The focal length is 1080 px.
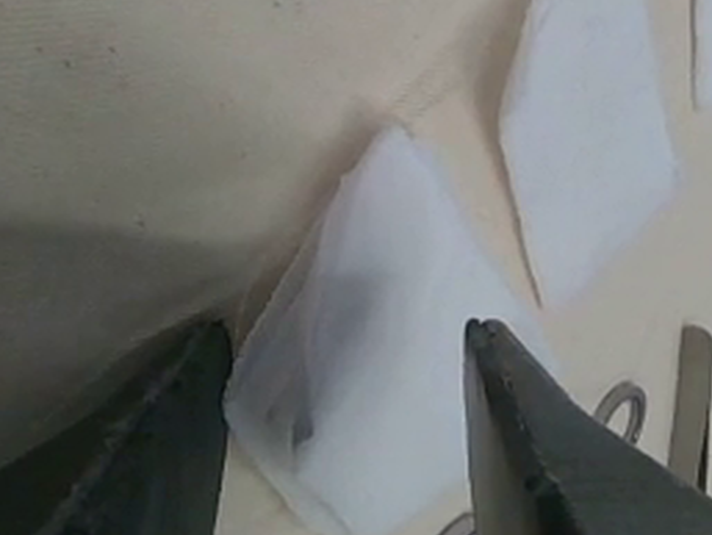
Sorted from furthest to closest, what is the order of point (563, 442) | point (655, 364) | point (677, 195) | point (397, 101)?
point (655, 364) > point (677, 195) > point (397, 101) > point (563, 442)

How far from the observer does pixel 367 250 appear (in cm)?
16.5

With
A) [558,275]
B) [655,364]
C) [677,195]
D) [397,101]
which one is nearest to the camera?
[397,101]

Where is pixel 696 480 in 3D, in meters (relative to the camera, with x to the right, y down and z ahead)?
(0.096, 0.060, 0.307)

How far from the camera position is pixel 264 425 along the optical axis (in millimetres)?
163

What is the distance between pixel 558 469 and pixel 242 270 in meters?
0.066

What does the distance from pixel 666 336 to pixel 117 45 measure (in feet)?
0.623

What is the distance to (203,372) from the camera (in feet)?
0.428

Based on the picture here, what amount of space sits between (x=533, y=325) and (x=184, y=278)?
0.304 feet

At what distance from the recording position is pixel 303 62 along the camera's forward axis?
0.141 m

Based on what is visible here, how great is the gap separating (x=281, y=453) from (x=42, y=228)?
6.2 cm

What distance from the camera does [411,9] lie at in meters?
0.153

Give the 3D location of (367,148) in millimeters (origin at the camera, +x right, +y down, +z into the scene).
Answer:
(2, -18, 158)

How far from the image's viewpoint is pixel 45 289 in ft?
0.412

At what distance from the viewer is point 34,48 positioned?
0.368 feet

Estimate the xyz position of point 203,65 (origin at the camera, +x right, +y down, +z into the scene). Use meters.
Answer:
(-0.018, -0.024, 0.130)

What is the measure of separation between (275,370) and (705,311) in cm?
16.3

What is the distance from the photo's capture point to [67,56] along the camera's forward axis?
115mm

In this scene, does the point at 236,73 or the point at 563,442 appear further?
the point at 236,73

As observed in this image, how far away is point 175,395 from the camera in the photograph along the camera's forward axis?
0.118 m

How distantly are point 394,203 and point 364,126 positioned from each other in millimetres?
15

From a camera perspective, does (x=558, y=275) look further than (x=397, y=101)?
Yes

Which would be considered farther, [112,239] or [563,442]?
[112,239]
